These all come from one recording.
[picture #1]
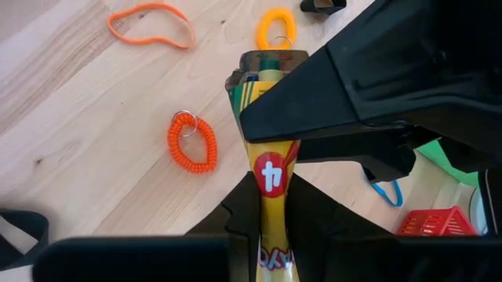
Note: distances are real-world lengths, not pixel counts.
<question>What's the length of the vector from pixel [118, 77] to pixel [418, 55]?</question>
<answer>About 216 mm, straight-line.</answer>
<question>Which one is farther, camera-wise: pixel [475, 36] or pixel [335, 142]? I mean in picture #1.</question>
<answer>Pixel [335, 142] is further.</answer>
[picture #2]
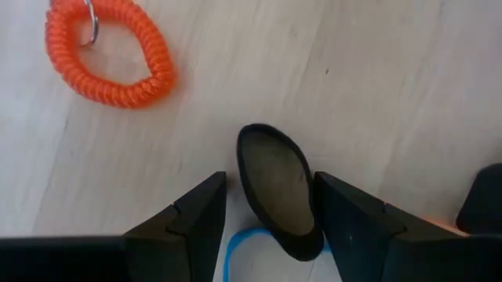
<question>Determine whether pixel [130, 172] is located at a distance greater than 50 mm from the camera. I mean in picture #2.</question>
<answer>Yes</answer>
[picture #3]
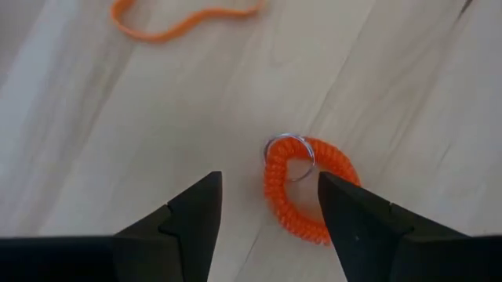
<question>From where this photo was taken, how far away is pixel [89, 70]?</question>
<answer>121 mm, roughly.</answer>
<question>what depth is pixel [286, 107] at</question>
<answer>It's 124 mm away.</answer>
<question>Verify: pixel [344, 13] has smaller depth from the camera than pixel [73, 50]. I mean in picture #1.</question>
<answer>No</answer>
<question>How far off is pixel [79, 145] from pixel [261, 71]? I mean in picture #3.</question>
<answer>They're about 94 mm apart.</answer>
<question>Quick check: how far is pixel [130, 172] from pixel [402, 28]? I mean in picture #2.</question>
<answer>Around 131 mm, point to point.</answer>
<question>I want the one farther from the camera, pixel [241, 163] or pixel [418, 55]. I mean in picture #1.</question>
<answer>That would be pixel [241, 163].</answer>
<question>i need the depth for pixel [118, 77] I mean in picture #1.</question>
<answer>Maybe 215 mm.</answer>
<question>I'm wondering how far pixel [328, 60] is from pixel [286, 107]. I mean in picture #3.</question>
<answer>Approximately 31 mm.</answer>
